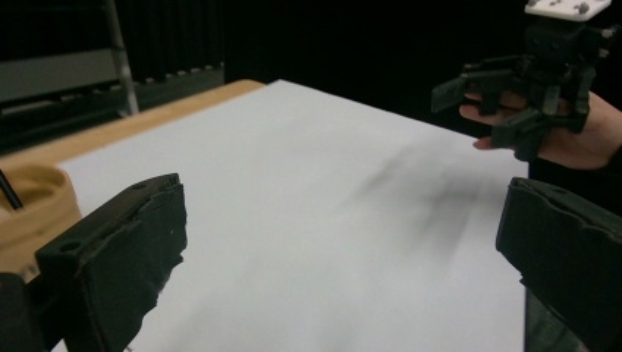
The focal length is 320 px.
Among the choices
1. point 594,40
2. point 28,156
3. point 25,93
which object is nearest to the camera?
point 594,40

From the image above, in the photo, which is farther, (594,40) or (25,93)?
(25,93)

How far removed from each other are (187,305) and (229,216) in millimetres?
107

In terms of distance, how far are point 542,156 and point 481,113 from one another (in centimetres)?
9.3

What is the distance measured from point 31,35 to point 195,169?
5.873 feet

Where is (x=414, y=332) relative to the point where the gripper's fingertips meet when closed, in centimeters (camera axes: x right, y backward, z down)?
(7.1, -13.4, 11.4)

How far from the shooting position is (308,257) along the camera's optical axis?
0.300m

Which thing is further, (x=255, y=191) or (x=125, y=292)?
(x=255, y=191)

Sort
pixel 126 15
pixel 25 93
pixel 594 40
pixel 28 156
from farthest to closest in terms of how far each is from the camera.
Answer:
pixel 126 15
pixel 25 93
pixel 28 156
pixel 594 40

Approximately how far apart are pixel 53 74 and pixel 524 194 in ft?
5.991

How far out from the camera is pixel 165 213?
3.17 inches

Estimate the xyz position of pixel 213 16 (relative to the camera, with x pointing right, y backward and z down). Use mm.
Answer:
(-748, -2425, -1223)

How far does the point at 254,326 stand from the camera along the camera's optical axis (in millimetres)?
239

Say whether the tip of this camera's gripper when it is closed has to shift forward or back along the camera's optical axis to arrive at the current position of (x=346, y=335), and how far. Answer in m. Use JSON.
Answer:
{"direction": "forward", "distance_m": 0.127}

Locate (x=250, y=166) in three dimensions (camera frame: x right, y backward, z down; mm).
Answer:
(-79, -416, -13)

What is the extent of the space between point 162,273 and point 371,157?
0.410 metres

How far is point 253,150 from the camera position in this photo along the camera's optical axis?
1.481 feet

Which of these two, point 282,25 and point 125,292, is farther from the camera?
point 282,25

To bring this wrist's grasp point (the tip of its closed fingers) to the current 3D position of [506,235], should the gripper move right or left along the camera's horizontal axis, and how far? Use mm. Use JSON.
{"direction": "right", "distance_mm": 44}

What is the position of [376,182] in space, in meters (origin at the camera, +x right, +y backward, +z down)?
(0.085, -0.414, 0.008)

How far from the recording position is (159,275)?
0.077m

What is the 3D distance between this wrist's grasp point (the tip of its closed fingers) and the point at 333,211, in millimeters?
247

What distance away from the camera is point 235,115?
54.0cm

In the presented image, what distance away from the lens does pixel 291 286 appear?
271 mm

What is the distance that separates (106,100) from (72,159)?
1881 mm

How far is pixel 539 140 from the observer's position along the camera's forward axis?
1.125 ft

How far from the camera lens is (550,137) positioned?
0.353 meters
